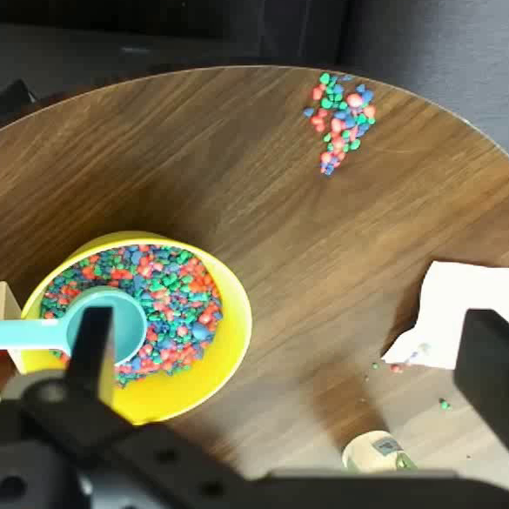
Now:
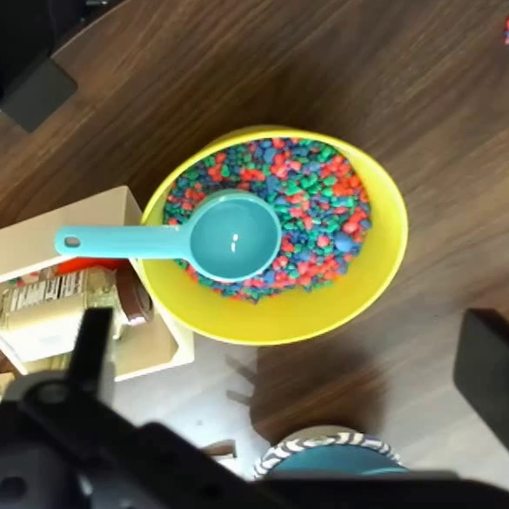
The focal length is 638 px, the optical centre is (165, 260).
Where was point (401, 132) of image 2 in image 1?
[244, 239]
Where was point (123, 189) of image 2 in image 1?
[2, 285]
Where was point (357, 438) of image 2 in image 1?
out of view
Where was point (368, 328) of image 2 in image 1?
[221, 407]
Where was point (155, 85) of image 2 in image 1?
[35, 194]
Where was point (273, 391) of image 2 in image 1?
hidden
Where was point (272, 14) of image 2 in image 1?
[137, 140]
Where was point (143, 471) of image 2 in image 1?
on the gripper
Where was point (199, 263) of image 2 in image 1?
hidden
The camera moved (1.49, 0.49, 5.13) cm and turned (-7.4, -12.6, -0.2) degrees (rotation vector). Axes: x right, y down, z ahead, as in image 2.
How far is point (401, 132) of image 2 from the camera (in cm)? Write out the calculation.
Match in image 1: (244, 239)
Lens distortion: small
With the camera's turn undone = (244, 239) rotated by (7.4, 12.6, 0.2) degrees = (395, 152)
Disparity in y = 152 - 132 = 20 px
Pixels from centre = 152 - 260 = -108 px
Depth = (focal length * move down - pixels from centre * move ahead) / disparity = (638 * 0.49 - (-108) * 5.13) / 20 = (312.62 - (-554.04)) / 20 = 866.66 / 20 = 43.3 cm
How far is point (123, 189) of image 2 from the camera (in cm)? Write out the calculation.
Match in image 1: (2, 285)
Lens distortion: small
With the camera's turn undone = (2, 285) rotated by (7.4, 12.6, 0.2) degrees = (146, 202)
Disparity in x = 146 - 123 = 23 px
Pixels from centre = 146 - 165 = -19 px
Depth = (focal length * move right - pixels from centre * move ahead) / disparity = (638 * 1.49 - (-19) * 5.13) / 23 = (950.62 - (-97.47)) / 23 = 1048.09 / 23 = 45.6 cm
